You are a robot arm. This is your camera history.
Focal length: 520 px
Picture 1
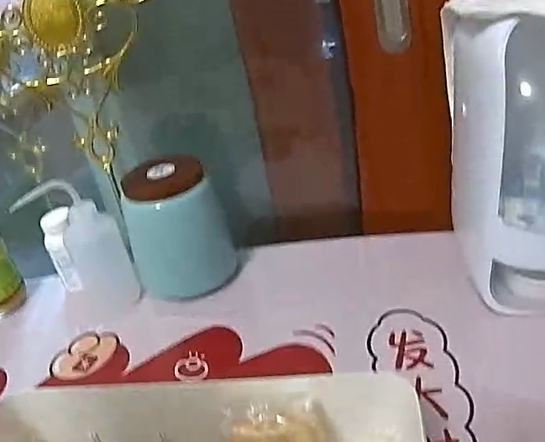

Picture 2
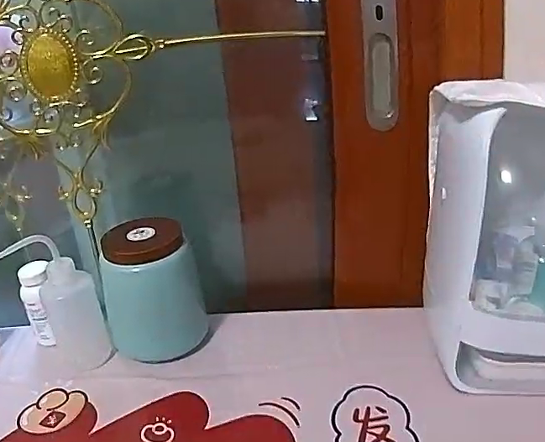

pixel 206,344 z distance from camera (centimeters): 56
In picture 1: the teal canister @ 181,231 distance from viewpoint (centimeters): 51
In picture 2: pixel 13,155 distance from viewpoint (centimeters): 57
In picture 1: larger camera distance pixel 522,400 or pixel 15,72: pixel 15,72
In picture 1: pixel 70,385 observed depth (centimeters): 46
